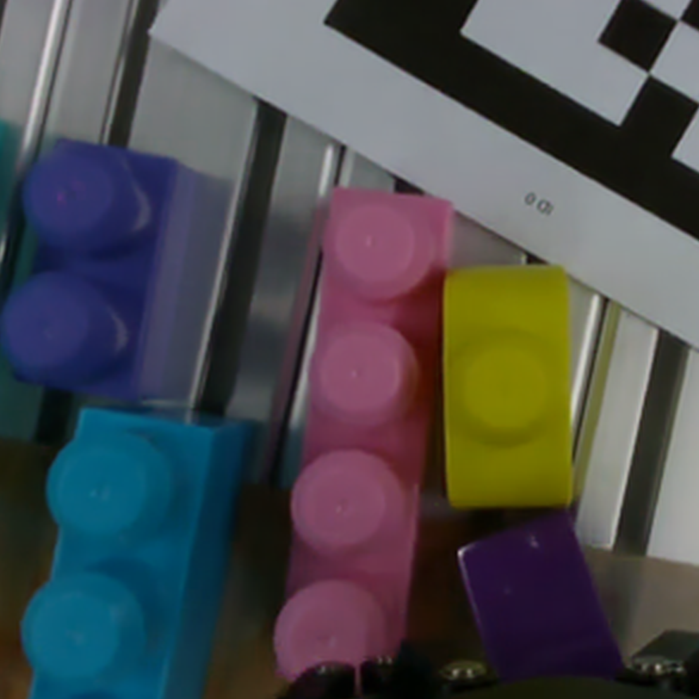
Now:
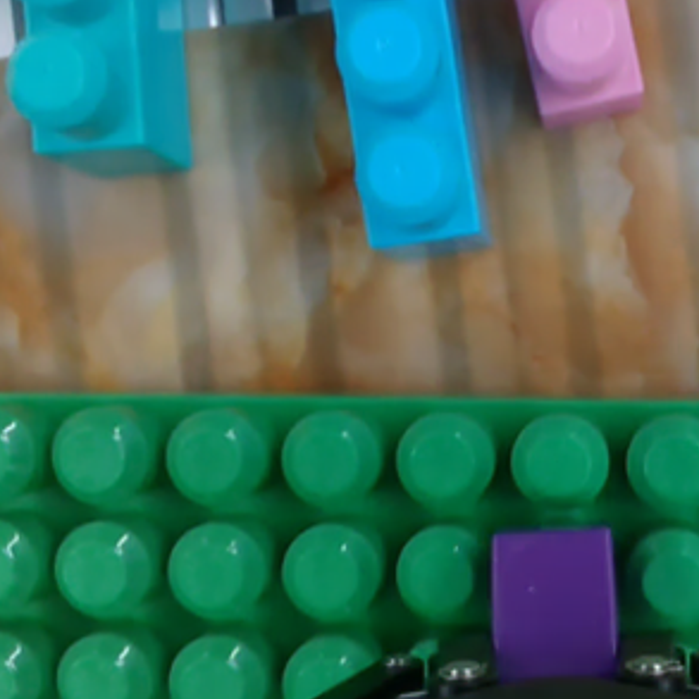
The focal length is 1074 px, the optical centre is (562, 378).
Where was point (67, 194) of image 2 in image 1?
out of view
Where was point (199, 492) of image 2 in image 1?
out of view
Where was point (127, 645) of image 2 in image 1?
out of view
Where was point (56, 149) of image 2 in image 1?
out of view
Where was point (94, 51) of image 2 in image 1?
out of view
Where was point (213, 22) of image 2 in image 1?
out of view
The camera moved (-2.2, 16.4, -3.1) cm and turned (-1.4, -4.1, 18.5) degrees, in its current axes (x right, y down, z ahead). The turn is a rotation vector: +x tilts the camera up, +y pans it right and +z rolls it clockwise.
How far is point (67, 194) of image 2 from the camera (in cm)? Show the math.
Match in image 1: out of view, so can't triangulate
Depth by eye: about 33.9 cm
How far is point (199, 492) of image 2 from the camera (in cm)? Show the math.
Match in image 1: out of view, so can't triangulate
Depth by eye: about 29.9 cm
